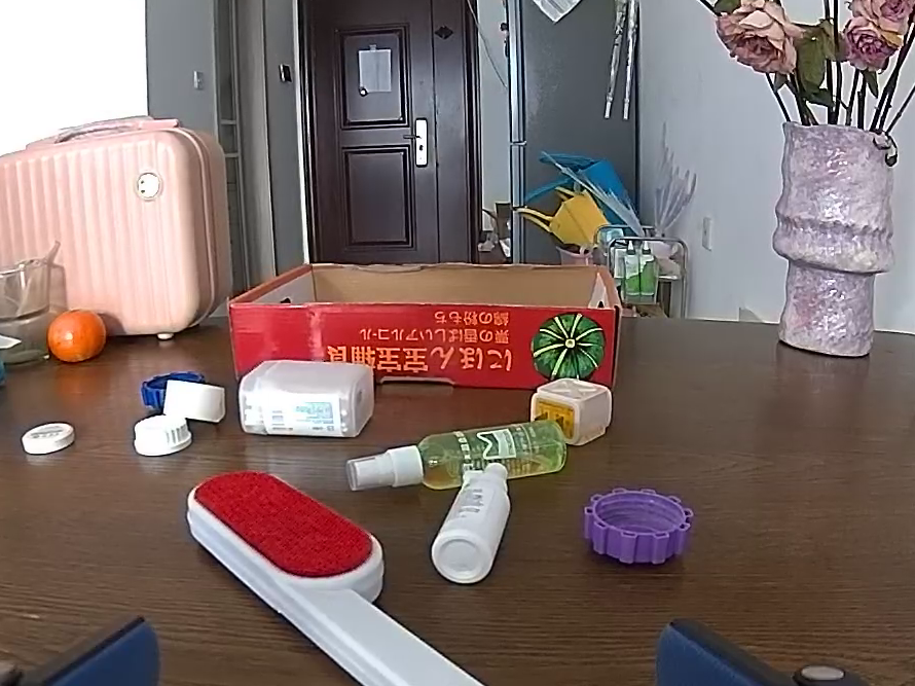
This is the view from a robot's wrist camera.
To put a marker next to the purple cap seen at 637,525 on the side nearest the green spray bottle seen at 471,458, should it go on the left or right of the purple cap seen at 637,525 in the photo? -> Left
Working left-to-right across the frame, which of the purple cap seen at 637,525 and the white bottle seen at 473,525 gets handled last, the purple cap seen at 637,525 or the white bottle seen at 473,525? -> The purple cap
